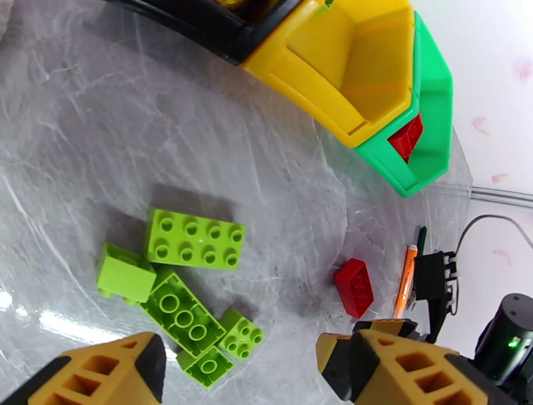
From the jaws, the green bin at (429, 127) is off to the right as seen in the photo.
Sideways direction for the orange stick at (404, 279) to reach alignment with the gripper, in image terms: left.
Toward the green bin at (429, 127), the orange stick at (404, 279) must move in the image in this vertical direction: up.
